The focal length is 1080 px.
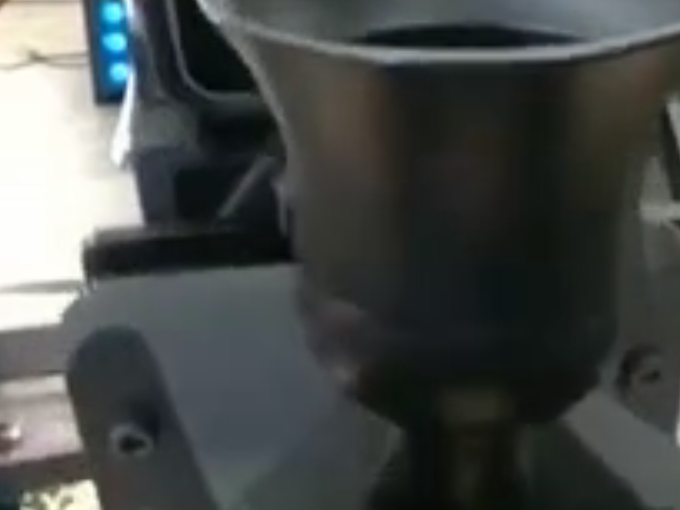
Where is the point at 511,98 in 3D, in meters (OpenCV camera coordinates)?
(0.011, -0.010, 0.071)

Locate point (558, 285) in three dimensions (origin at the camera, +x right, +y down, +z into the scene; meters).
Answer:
(0.017, 0.002, 0.081)

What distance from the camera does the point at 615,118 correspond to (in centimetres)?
7.5

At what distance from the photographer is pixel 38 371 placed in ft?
0.48

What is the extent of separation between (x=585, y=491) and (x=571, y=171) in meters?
0.03

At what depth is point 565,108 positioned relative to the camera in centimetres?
7.2

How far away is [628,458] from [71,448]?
0.09 meters

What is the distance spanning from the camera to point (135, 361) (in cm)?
12.7

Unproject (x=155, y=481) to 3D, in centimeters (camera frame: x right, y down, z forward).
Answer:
(-2.2, 2.7, 13.0)

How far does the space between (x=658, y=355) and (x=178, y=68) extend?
0.232 ft

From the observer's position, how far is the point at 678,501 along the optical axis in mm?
76

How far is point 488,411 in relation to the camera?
0.277ft

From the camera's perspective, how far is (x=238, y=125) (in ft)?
0.47

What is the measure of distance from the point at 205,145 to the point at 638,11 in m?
0.07

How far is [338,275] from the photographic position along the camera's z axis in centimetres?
8.4

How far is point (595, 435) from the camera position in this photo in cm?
9.0
